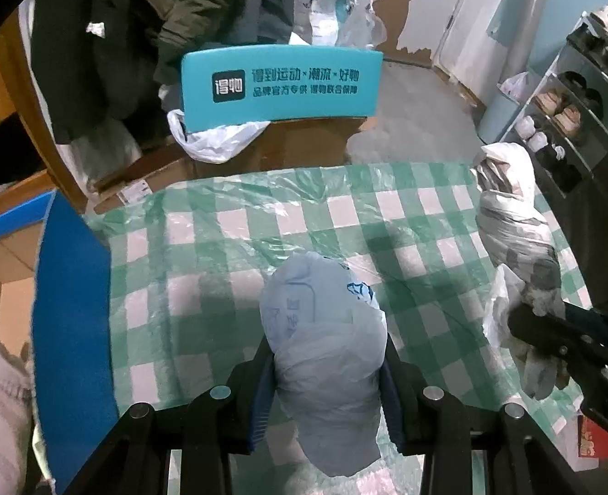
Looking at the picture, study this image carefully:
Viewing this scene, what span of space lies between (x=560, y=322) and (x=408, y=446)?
101 millimetres

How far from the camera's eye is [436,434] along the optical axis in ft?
0.18

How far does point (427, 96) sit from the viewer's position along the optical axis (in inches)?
47.86

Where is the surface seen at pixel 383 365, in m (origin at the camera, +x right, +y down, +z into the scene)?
(0.028, 0.042, 0.092)

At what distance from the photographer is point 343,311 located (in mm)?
97

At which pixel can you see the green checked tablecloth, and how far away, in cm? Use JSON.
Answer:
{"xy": [217, 288], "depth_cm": 24.0}

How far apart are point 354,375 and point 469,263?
284 mm

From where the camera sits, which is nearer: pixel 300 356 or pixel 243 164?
pixel 300 356

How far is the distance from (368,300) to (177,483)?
0.720ft

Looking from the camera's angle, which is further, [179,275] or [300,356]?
[179,275]

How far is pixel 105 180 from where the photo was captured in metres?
0.59

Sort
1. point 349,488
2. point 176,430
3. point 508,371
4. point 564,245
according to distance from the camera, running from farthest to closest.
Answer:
point 564,245 > point 508,371 > point 349,488 > point 176,430

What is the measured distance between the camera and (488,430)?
5.4 centimetres

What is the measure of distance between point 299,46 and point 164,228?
1.126ft

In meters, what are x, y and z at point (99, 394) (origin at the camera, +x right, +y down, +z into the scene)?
(-0.172, 0.114, 0.161)

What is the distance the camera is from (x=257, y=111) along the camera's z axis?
42.1cm

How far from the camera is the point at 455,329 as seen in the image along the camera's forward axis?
25.8 centimetres

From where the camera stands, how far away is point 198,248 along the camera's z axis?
252mm
